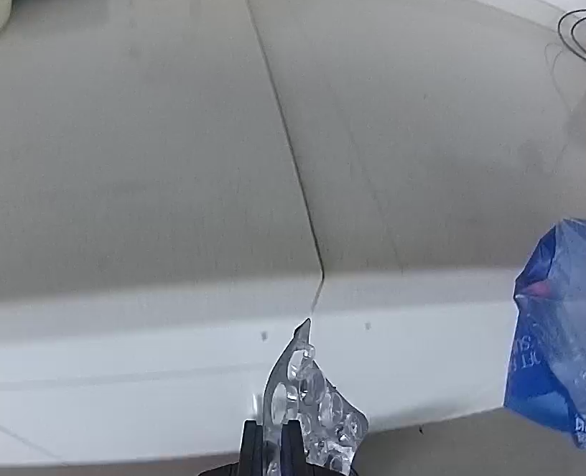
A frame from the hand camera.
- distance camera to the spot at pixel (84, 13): 42.6 centimeters
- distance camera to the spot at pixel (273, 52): 38.9 centimeters
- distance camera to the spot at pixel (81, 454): 59.3 centimeters
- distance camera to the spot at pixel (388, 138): 32.6 centimeters
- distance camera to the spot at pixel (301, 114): 32.7 centimeters
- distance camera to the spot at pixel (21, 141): 27.5 centimeters
